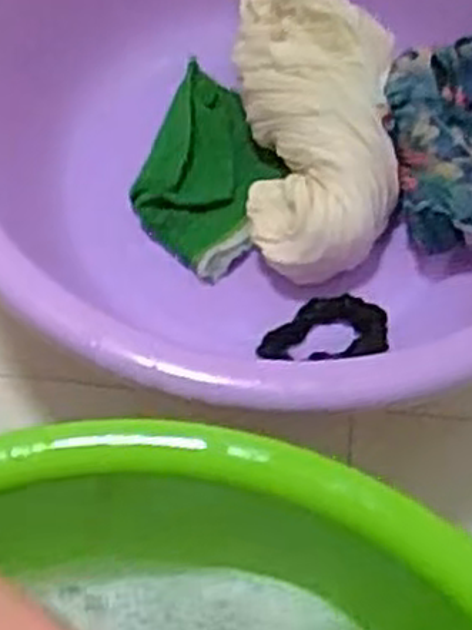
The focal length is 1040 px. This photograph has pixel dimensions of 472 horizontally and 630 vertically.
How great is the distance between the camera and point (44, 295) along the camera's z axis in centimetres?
51.1

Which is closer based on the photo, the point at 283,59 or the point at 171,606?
the point at 171,606

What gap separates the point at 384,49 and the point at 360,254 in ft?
0.506

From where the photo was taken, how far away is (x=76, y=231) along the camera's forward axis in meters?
0.746

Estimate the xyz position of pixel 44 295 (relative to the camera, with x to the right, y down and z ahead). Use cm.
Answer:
(-9.4, -1.0, 51.1)

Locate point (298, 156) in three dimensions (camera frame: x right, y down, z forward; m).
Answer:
(0.040, -0.102, 0.659)

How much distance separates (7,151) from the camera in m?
0.737

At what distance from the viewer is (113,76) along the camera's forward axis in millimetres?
745

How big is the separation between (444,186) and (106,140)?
25.7cm

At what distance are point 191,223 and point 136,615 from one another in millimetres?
260

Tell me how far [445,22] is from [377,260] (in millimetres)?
177

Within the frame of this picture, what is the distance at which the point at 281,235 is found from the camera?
0.645 m

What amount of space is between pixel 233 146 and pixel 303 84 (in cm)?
8.1

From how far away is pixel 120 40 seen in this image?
733 millimetres

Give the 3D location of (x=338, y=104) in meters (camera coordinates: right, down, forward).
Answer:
(0.066, -0.135, 0.656)

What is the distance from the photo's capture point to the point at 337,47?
699 mm

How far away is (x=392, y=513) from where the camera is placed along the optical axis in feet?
1.503

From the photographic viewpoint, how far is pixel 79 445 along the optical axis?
0.484m

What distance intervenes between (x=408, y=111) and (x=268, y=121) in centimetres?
9.1
